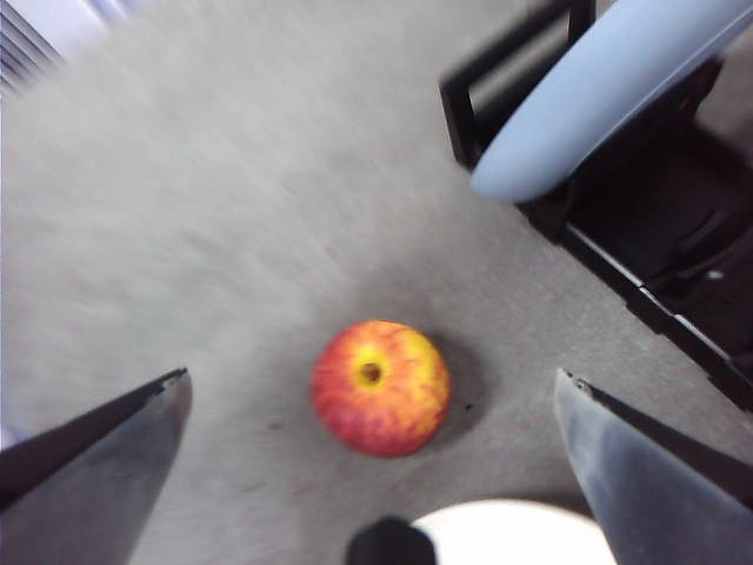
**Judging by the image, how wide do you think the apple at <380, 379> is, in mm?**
About 71 mm across.

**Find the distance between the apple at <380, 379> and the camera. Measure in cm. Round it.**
26 cm.

